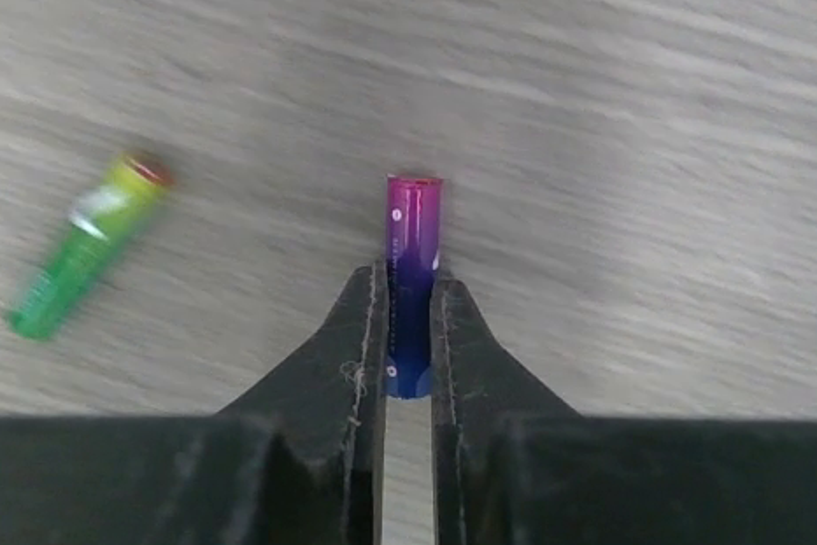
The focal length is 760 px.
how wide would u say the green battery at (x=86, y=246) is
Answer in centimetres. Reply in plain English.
That'd be about 1.1 cm.

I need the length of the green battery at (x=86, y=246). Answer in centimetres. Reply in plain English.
Roughly 4.4 cm at its longest.

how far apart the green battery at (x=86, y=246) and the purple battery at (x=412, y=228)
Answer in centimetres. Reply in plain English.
Estimated: 6.2 cm.

